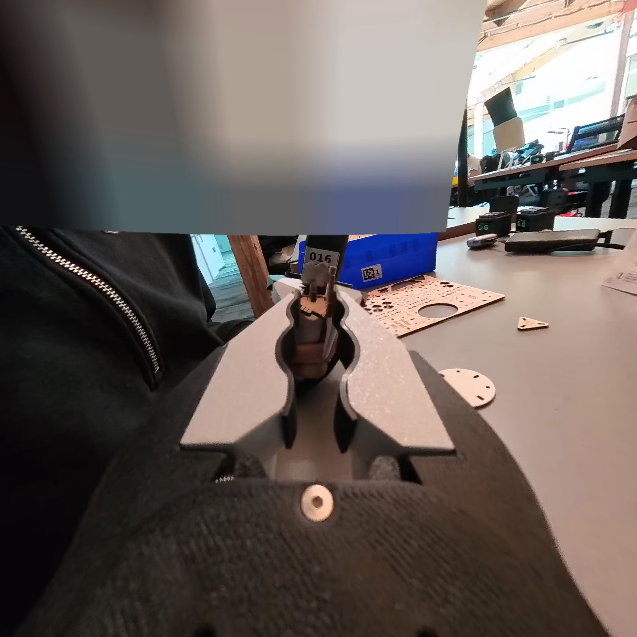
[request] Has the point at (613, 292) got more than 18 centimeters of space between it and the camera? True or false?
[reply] True.
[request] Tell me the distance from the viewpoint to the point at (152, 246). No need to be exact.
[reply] It's 25 centimeters away.
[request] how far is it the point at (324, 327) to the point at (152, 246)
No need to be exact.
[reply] Looks like 18 centimeters.
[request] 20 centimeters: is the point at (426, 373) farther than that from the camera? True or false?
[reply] False.
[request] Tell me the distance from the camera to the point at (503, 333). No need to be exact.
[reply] About 30 centimeters from the camera.
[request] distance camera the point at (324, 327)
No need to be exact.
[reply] Close to 26 centimeters.
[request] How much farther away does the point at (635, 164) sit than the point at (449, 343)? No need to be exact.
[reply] Just about 123 centimeters.
